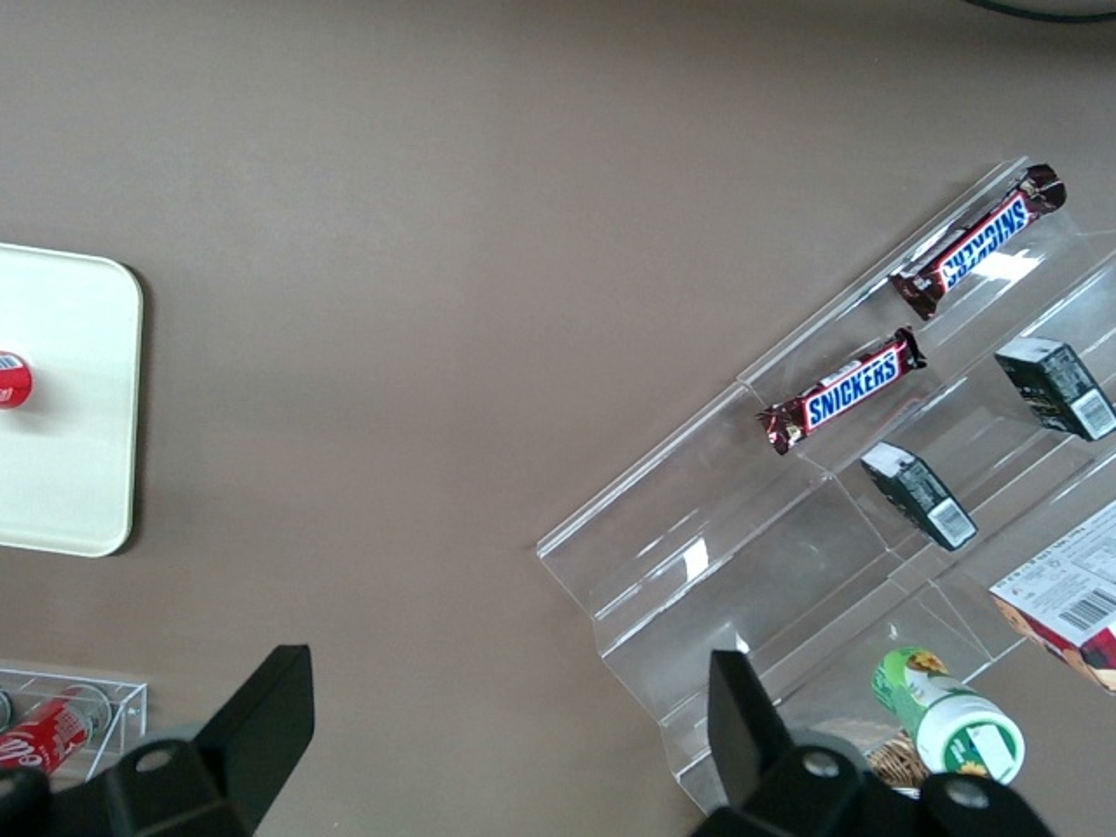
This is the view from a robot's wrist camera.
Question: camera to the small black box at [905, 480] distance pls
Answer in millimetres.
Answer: 467

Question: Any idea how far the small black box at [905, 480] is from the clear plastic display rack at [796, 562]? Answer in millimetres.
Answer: 175

